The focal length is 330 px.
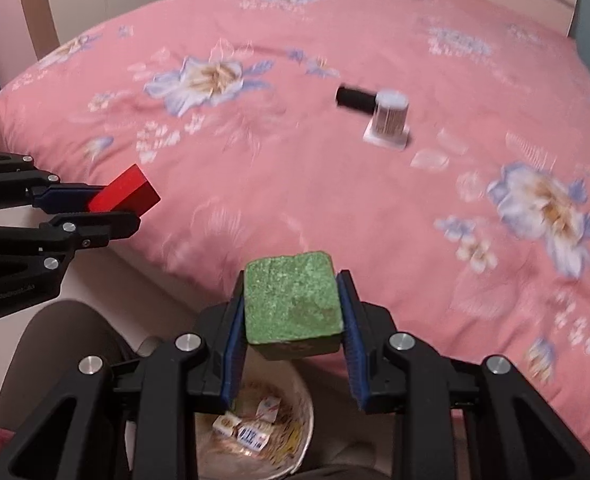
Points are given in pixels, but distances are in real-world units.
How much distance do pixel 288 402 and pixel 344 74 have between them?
0.69 metres

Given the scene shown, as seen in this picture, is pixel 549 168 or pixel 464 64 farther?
pixel 464 64

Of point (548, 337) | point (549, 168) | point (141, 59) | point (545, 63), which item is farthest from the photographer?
point (545, 63)

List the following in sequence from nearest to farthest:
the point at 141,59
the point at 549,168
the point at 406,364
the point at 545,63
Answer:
the point at 406,364 → the point at 549,168 → the point at 141,59 → the point at 545,63

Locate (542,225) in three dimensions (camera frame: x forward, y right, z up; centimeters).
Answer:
(34.8, 33.4, 0.9)

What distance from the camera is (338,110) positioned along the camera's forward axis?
0.48 metres

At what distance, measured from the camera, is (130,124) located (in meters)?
0.44

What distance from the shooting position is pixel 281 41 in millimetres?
619

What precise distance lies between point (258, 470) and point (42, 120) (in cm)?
73.5

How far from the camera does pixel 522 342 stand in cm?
24.8

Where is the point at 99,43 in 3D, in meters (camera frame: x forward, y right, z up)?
(0.668, -0.555, 0.533)

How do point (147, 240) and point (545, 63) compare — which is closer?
point (147, 240)

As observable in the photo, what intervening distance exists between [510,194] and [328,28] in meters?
0.63

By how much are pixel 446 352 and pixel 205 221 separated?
26.1cm

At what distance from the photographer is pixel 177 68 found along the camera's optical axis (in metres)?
0.55

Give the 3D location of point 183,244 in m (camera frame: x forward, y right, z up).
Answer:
(0.324, -0.115, -0.007)

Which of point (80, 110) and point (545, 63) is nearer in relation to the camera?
point (80, 110)

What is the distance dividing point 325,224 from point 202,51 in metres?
0.53

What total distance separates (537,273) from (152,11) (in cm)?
123.3

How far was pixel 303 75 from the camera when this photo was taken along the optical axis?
0.53m

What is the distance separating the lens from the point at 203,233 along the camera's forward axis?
318 millimetres

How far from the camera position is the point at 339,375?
31.4 cm

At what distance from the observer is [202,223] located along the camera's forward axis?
0.32 metres
